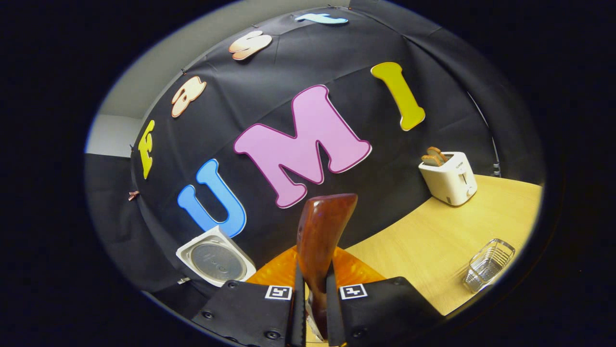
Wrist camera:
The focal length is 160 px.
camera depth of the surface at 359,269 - 88 mm.
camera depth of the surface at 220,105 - 439 mm.
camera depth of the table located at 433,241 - 326 mm.
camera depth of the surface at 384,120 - 439 mm.
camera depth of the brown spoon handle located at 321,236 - 79 mm.
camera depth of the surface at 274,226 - 526 mm.
